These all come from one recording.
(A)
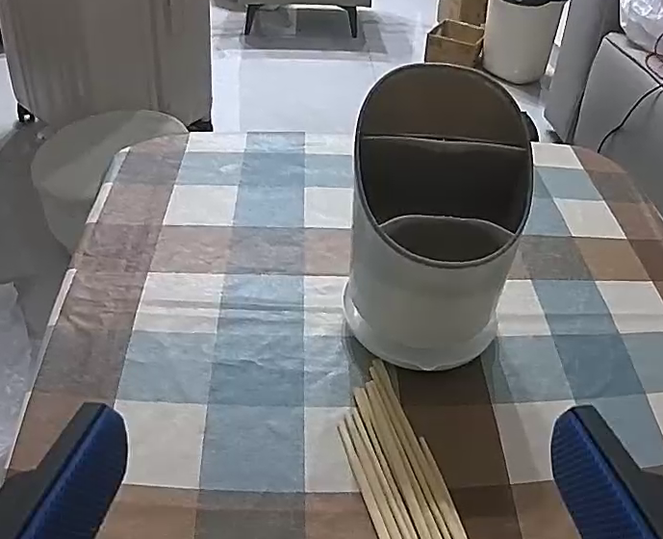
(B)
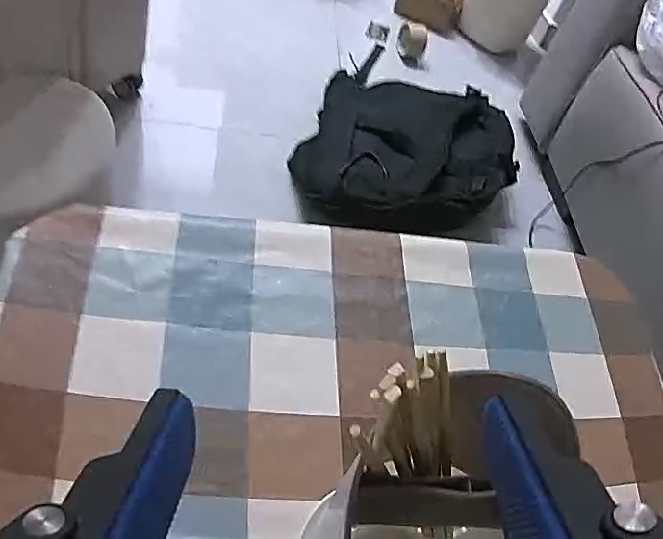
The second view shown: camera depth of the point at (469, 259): 0.532 meters
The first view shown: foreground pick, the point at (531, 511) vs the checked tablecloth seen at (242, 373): the point at (531, 511)
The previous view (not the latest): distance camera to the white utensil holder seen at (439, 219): 0.356 meters
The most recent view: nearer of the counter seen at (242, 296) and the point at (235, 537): the point at (235, 537)
